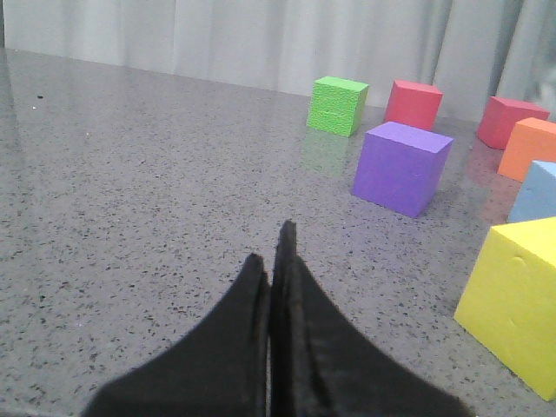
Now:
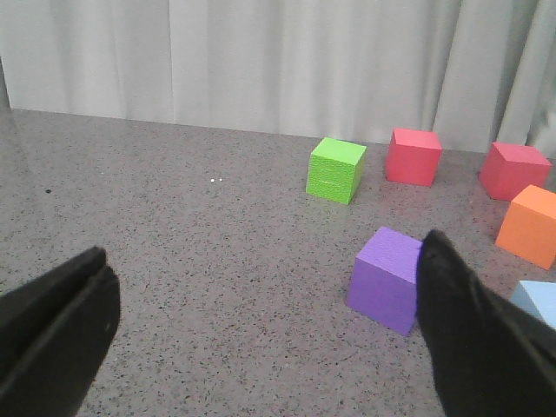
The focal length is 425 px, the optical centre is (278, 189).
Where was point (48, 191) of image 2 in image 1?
[40, 97]
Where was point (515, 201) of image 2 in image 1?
[519, 123]
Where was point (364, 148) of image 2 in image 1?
[367, 84]
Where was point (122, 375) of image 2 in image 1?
[113, 214]
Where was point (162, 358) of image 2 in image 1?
[158, 207]
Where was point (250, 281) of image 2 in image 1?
[251, 170]
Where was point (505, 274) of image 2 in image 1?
[509, 192]
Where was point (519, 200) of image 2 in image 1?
[522, 123]
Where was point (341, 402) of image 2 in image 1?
[351, 252]
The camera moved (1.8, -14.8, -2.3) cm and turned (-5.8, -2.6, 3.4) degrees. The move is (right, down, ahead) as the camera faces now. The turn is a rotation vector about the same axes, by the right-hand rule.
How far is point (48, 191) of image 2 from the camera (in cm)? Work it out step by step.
In image 1: (40, 97)
Lens distortion: small
Without the rotation = (40, 97) rotated by (5.8, 2.6, -3.4) degrees = (53, 68)
Disparity in y = 68 - 191 = -123 px
Pixels from centre = 68 - 189 = -121 px
Depth = (focal length × move down - pixels from centre × move ahead) / disparity = (425 × (-14.8) - (-121) × (-2.3)) / (-123) = (-6290 - 278.3) / (-123) = -6568.3 / (-123) = 53.4 cm
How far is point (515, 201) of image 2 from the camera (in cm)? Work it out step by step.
In image 1: (519, 123)
Lens distortion: small
Without the rotation = (519, 123) rotated by (5.8, 2.6, -3.4) degrees = (545, 60)
Disparity in y = 60 - 201 = -141 px
Pixels from centre = 60 - 189 = -129 px
Depth = (focal length × move down - pixels from centre × move ahead) / disparity = (425 × (-14.8) - (-129) × (-2.3)) / (-141) = (-6290 - 296.7) / (-141) = -6586.7 / (-141) = 46.7 cm
